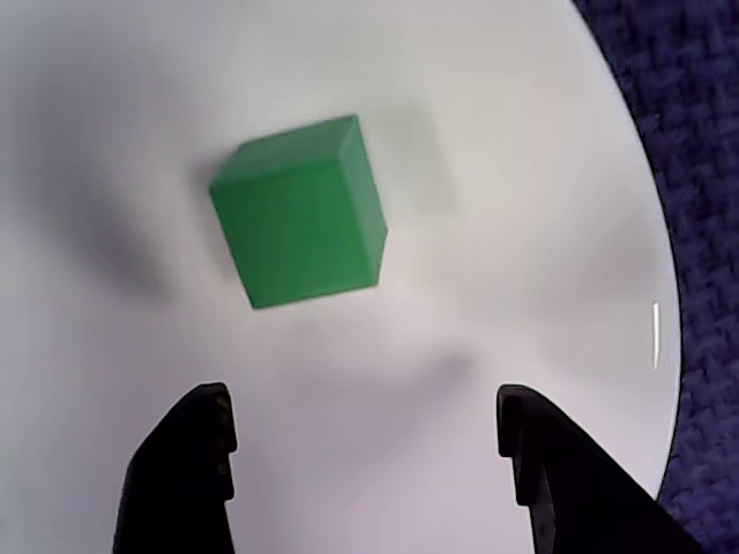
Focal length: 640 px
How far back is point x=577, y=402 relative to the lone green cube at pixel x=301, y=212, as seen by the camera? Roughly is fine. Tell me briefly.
Around 36 mm, I think.
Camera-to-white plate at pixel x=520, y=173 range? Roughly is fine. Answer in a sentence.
It's about 102 mm away.
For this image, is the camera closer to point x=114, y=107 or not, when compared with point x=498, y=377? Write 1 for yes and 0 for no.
1
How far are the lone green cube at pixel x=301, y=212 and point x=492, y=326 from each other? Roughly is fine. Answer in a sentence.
That's roughly 44 mm.
